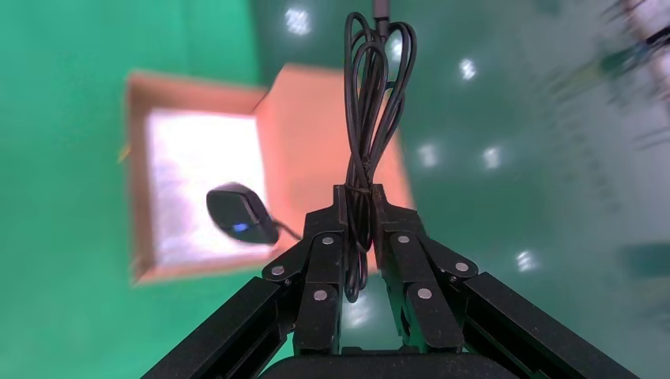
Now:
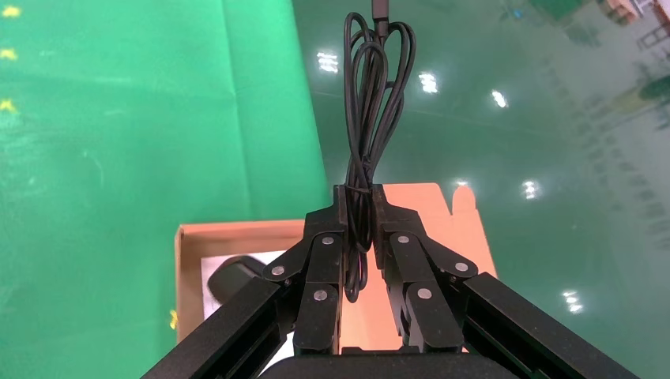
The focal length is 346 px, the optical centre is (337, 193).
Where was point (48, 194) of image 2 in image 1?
out of view
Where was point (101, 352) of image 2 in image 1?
[110, 119]
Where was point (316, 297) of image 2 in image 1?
on the gripper
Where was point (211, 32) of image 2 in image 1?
out of view
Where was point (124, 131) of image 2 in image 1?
out of view
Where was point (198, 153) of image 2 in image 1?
out of view
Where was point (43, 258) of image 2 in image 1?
[55, 43]
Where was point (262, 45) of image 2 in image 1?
out of view
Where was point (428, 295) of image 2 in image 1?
on the gripper
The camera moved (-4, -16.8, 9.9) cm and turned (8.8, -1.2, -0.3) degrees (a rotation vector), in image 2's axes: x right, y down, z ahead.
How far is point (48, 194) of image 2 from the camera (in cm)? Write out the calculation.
In image 1: out of view, so can't triangulate
Depth by eye ≈ 32.6 cm
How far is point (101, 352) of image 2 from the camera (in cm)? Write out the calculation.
In image 1: (110, 119)
Lens distortion: small
Corrected for the turn = (110, 119) rotated by (-8.8, 1.2, 0.3) degrees = (125, 173)
Shift in y = 173 - 352 = -179 px
Pixels from centre = 173 - 193 = -20 px
Depth = (focal length × move down - pixels from centre × move ahead) / shift = (346 × (-16.8) - (-20) × 9.9) / (-179) = (-5812.8 - (-198)) / (-179) = -5614.8 / (-179) = 31.4 cm
